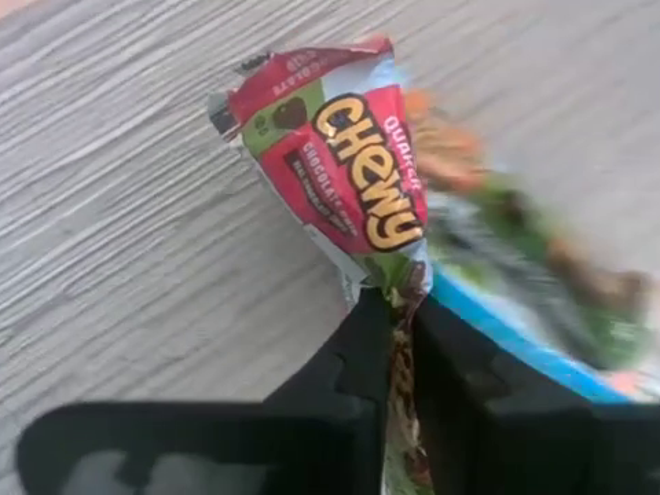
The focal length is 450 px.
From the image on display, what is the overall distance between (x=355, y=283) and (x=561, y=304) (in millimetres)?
64

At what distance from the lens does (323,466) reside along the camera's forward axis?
0.113 ft

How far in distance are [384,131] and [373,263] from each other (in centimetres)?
2.7

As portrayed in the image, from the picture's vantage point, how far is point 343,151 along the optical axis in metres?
0.088

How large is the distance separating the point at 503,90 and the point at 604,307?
7.2 cm

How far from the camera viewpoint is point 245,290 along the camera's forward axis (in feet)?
0.408

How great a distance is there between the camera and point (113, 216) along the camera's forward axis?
0.117m

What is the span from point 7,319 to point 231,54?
88 mm

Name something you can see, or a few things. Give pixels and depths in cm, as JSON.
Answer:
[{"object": "red-and-white Granola Bar", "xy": [338, 151], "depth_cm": 8.8}]

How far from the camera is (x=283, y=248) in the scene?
0.413ft

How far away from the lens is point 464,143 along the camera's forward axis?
0.390 ft

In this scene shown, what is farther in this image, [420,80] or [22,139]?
[420,80]

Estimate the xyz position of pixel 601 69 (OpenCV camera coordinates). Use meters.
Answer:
(0.093, -0.061, 0.147)

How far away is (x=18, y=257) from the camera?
0.113 meters

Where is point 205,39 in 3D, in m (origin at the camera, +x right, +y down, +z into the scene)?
(-0.032, -0.055, 0.118)

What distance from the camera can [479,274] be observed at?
0.391 ft
